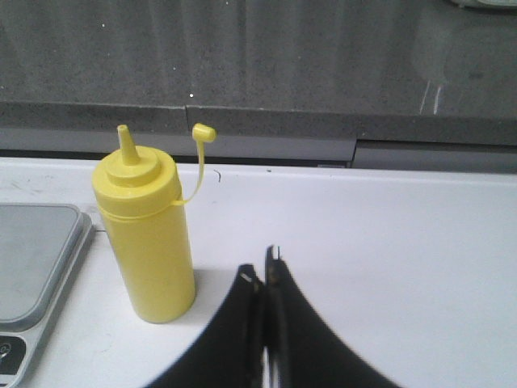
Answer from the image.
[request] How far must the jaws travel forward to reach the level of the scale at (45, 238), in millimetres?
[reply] 261 millimetres
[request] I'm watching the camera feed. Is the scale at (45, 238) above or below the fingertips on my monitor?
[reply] Above
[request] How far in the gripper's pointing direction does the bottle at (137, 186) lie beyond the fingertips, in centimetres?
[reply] 16.0 centimetres
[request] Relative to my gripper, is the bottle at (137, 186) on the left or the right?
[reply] Left
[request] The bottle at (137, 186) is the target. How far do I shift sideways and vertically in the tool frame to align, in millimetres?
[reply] 86 millimetres left, then 27 millimetres down
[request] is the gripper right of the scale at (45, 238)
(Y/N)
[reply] Y
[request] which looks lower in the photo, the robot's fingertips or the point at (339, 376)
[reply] The point at (339, 376)
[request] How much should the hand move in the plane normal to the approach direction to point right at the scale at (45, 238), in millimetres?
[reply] 218 millimetres left, then 123 millimetres down
